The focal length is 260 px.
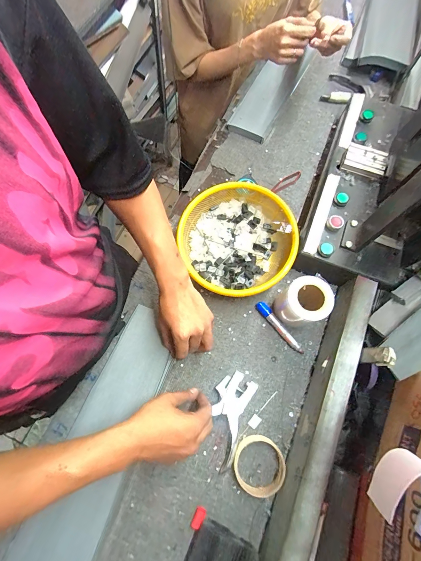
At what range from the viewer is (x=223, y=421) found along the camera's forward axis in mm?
493

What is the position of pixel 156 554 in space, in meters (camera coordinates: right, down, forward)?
(-0.088, 0.444, 0.433)

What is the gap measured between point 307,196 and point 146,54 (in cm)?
101.3

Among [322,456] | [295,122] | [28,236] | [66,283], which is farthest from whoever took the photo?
[295,122]

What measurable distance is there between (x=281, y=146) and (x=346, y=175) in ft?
0.67

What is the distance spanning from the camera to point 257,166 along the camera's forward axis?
2.157 ft

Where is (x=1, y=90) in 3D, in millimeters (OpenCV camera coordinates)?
(-157, -143, 192)

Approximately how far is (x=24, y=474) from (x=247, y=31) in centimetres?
93.8

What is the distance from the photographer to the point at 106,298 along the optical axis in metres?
0.37

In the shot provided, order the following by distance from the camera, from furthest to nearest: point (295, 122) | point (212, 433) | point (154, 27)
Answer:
point (154, 27) → point (295, 122) → point (212, 433)

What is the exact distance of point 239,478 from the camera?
0.46 m

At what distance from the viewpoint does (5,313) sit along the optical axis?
0.704ft

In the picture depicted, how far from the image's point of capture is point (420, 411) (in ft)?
1.23

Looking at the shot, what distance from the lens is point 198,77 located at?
731 mm

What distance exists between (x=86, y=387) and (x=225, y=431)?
27.2 centimetres

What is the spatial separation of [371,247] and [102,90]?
1.634ft

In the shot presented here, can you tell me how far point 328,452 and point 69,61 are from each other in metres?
0.60

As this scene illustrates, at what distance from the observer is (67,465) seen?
12.35 inches

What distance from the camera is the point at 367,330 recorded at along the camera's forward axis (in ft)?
1.57

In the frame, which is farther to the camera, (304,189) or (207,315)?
(304,189)

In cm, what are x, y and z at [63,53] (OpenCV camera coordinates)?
(-14.4, -22.3, 25.0)

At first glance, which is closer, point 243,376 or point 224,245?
point 243,376

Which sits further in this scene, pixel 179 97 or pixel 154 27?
pixel 154 27
